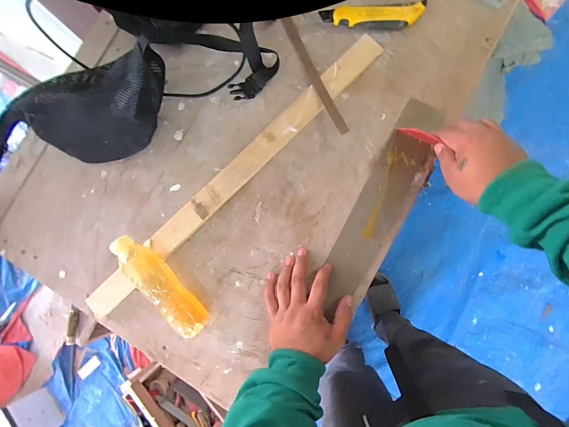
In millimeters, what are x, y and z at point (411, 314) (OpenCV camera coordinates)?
(497, 394, 1114)

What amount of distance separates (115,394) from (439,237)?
148.0 cm

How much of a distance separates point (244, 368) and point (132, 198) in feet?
1.103

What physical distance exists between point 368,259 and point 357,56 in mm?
327

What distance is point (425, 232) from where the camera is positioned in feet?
3.671

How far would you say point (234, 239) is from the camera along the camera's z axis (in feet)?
1.512

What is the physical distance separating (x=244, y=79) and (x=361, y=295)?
0.398 metres

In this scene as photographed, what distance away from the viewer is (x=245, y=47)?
446mm

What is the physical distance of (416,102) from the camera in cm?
45.3

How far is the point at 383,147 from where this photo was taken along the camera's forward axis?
45.0 cm

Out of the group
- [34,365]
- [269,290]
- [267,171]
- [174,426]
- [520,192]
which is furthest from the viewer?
[34,365]

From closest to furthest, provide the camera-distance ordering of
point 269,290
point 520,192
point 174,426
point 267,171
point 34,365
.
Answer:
1. point 520,192
2. point 269,290
3. point 267,171
4. point 174,426
5. point 34,365

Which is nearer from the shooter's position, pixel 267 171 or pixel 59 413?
pixel 267 171

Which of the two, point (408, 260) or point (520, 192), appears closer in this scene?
point (520, 192)

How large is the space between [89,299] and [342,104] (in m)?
0.519

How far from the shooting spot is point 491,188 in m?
0.303

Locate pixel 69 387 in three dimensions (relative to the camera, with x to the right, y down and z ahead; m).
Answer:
(-0.897, 0.727, 1.194)

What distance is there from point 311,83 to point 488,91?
820 millimetres

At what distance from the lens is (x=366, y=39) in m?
0.463

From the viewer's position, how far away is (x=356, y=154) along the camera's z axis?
1.498 ft

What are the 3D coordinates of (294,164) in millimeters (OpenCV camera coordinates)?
(16, -80, 466)

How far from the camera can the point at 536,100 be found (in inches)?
46.11

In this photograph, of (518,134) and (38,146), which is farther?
(518,134)
